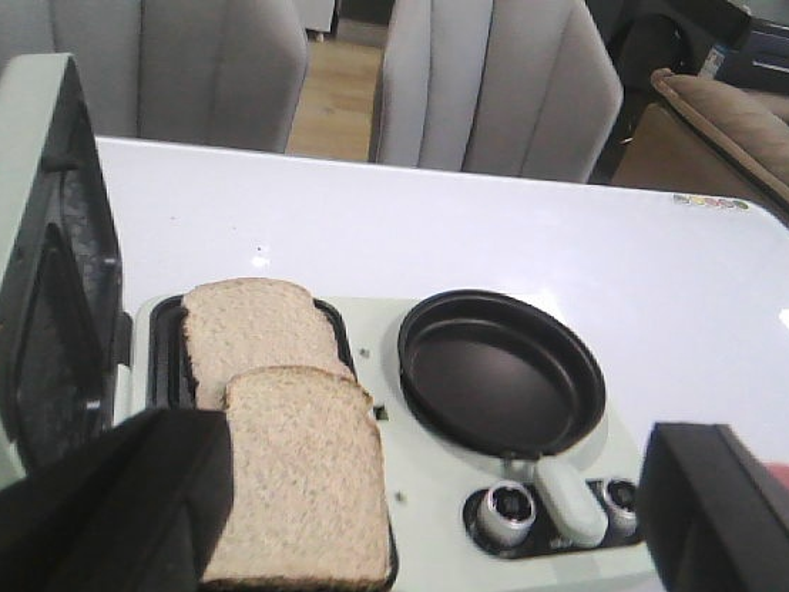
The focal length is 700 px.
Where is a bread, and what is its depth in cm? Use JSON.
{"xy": [245, 323], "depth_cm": 49.5}
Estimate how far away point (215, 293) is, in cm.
51.0
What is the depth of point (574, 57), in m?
1.312
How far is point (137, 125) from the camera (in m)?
1.207
